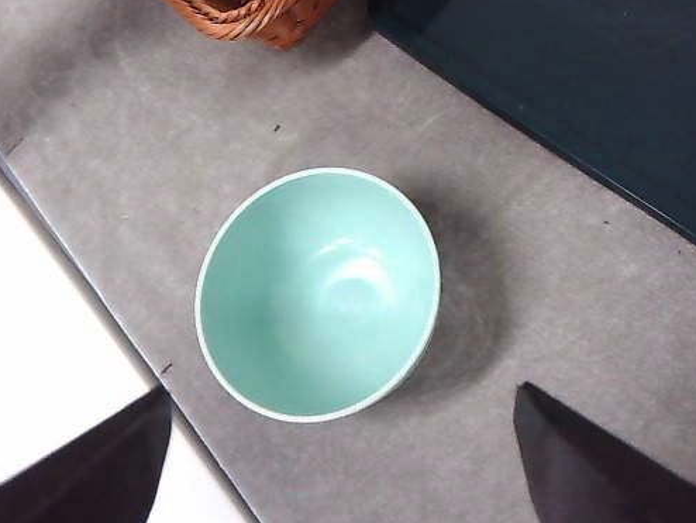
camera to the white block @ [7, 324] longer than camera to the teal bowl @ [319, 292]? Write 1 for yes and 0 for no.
1
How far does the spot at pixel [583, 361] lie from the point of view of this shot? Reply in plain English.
The camera is separated from the spot at pixel [583, 361] by 29.9 cm.
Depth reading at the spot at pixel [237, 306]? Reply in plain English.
The spot at pixel [237, 306] is at a depth of 32.8 cm.
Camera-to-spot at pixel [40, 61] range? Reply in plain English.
From the viewpoint of this photo, the spot at pixel [40, 61] is 48.9 cm away.
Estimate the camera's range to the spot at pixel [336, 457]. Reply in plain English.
Measured from the camera, the spot at pixel [336, 457] is 32.4 cm away.
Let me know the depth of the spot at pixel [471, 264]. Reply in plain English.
The distance between the lens and the spot at pixel [471, 264] is 33.2 cm.
